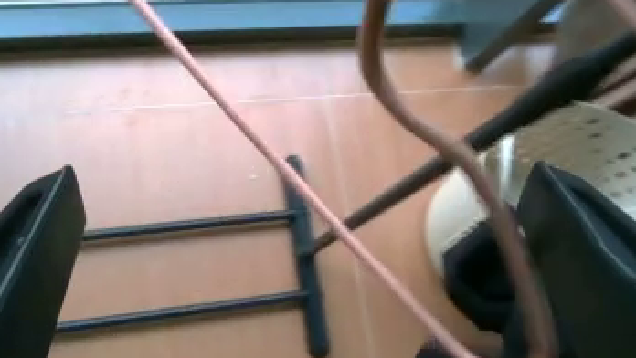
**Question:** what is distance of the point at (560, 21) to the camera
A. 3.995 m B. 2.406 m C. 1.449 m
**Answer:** C.

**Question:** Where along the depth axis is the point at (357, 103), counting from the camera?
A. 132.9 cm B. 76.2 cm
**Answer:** A.

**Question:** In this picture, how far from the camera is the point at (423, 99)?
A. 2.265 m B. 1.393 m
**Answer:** B.

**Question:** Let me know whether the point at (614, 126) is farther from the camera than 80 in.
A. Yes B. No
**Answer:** B.

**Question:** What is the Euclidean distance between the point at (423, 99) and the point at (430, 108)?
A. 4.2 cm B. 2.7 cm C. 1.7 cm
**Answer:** B.

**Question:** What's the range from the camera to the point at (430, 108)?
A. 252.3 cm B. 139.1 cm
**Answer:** B.

